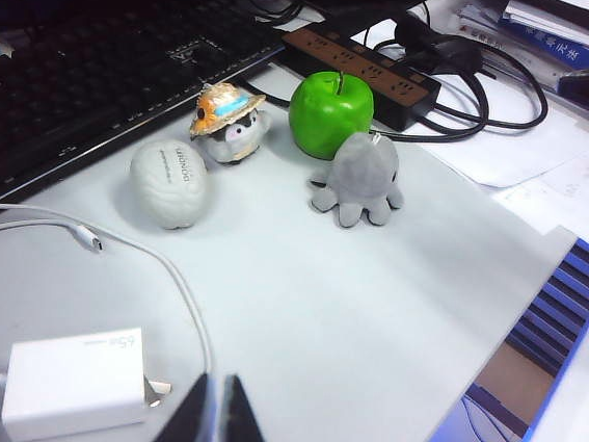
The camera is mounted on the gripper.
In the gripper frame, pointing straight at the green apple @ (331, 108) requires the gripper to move down.
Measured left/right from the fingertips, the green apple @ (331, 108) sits 65 mm to the right.
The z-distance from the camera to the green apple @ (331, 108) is 418 mm.
